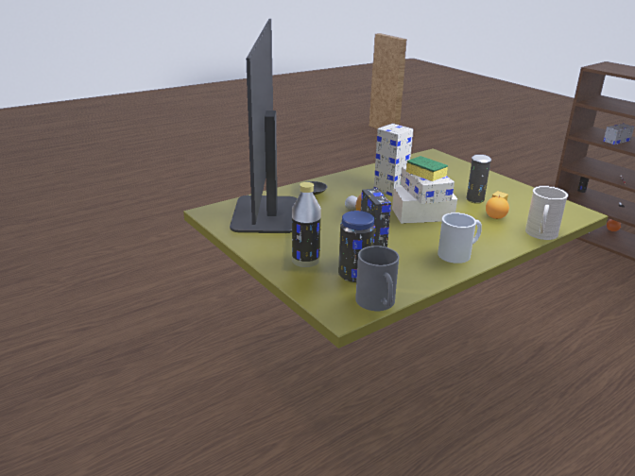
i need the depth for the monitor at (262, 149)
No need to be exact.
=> 1.4 m
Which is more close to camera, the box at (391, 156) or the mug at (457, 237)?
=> the mug
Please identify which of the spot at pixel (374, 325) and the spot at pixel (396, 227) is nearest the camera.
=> the spot at pixel (374, 325)
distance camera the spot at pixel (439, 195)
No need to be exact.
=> 1.5 m
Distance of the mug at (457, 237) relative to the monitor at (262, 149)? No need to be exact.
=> 0.5 m
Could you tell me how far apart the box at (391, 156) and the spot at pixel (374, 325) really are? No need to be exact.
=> 0.7 m
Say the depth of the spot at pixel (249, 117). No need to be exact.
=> 1.2 m
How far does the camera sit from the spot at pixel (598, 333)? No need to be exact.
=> 2.3 m
